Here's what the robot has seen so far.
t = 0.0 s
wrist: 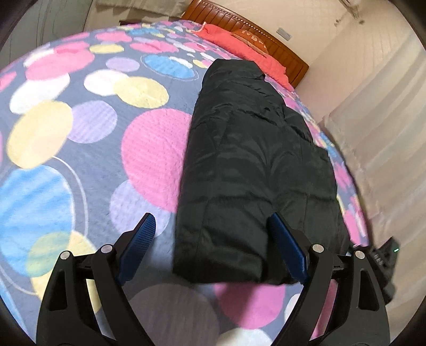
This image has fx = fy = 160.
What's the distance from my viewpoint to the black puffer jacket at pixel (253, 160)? 13.4 cm
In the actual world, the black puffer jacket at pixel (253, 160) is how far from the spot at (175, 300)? 14.0 cm
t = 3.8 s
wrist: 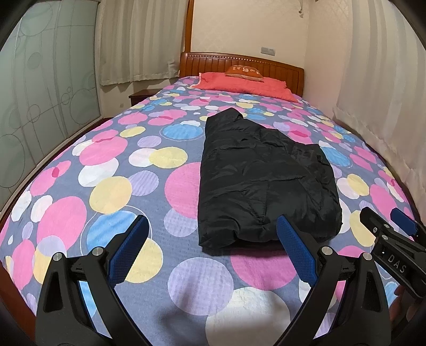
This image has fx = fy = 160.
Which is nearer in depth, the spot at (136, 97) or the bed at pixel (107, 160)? the bed at pixel (107, 160)
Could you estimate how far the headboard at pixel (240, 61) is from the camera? 150.1 cm
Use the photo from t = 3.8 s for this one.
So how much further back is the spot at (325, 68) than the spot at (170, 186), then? 67.6 cm
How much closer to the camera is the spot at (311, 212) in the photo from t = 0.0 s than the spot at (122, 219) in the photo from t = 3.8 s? 13.2 cm
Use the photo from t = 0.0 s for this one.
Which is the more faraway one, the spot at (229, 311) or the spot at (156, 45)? the spot at (156, 45)
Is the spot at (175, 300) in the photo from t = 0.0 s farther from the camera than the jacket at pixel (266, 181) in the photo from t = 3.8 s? no
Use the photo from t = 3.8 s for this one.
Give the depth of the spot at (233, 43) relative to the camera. 142.1 cm
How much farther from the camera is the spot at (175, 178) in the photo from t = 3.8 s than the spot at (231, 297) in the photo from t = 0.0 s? 22.2 cm
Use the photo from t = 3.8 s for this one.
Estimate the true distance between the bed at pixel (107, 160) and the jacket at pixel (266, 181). 39.9 cm
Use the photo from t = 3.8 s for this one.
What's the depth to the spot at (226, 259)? 21.7 cm
